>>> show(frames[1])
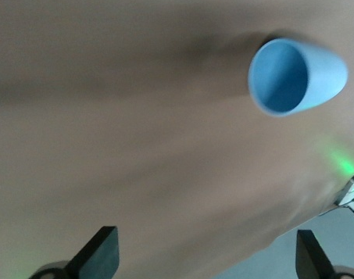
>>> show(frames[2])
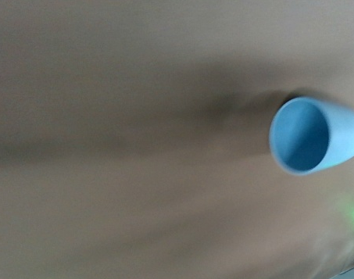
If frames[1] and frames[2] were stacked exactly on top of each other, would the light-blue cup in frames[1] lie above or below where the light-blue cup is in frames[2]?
above
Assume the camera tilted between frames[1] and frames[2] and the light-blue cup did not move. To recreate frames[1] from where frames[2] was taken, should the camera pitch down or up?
down
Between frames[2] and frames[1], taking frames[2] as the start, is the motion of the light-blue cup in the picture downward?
no
